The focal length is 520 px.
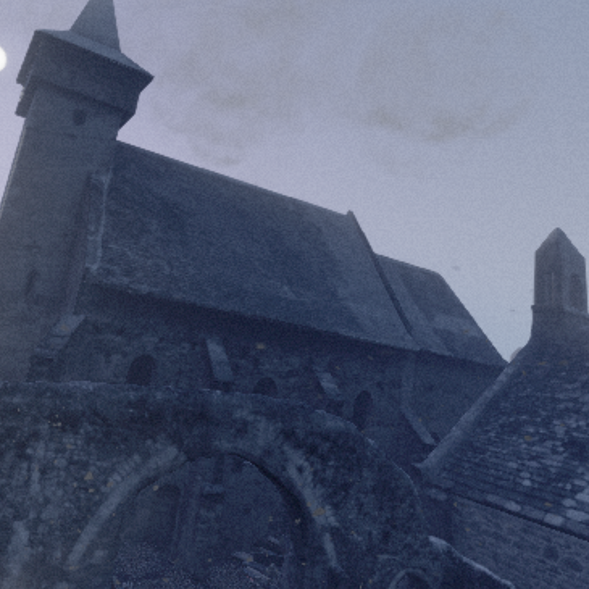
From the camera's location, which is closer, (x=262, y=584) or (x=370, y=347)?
(x=262, y=584)

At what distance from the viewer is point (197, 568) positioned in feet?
48.0

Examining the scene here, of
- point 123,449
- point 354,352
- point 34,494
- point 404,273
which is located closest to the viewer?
point 34,494

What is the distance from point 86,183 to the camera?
16786 millimetres

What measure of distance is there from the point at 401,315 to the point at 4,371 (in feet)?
49.6

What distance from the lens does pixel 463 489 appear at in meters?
18.3

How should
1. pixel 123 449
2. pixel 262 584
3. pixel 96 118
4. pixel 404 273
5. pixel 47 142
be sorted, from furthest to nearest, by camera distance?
1. pixel 404 273
2. pixel 96 118
3. pixel 47 142
4. pixel 262 584
5. pixel 123 449

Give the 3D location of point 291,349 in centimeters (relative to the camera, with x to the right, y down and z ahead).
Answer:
(-23, 176, 1853)

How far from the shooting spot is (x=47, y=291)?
52.3ft

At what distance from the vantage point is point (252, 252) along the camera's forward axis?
19618 millimetres

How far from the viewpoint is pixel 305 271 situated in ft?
68.4

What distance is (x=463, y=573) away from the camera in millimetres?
15212

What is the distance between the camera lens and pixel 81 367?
46.9 ft

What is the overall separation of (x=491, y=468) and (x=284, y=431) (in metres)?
8.80

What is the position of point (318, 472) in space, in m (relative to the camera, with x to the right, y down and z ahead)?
(0.45, 4.08, 13.34)

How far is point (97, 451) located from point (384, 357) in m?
12.7

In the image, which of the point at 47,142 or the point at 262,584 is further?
the point at 47,142

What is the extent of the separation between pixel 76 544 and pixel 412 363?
14572mm

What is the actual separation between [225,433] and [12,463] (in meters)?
4.43

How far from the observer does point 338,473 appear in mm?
13612

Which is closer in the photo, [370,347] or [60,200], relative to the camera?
[60,200]

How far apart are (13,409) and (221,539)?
9.05 meters

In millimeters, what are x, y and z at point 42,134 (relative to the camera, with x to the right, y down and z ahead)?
(-8562, -5399, 15947)
